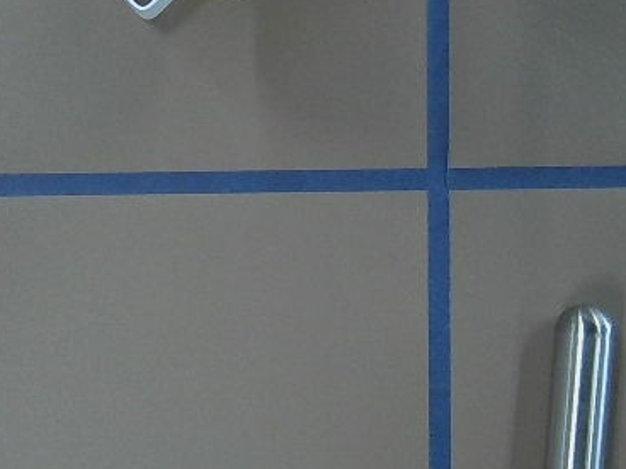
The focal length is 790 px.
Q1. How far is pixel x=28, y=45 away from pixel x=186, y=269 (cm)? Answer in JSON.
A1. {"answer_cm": 12.2}

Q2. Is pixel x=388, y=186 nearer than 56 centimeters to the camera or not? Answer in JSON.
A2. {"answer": true}

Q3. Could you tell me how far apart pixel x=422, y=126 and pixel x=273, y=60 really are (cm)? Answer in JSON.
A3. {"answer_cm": 7.3}

